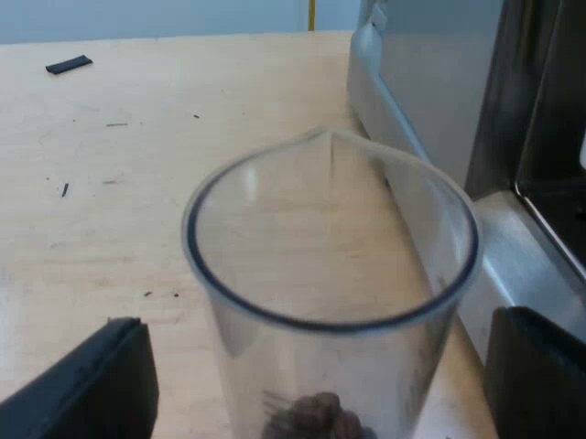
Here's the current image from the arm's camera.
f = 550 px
The camera's distance to the table at (101,229) comes out to 27.4 centimetres.
From the look of it, pixel (192,176) is 30.9 centimetres from the camera.
The offset in depth of pixel (418,292) relative to pixel (469,177) is 4.1 centimetres.
The photo places pixel (122,380) at a depth of 10.4 centimetres.
The estimated depth of pixel (171,40) from the camera is 45.8 centimetres.
Between pixel (501,170) and pixel (342,181), the nearer to the camera turns out to be pixel (501,170).
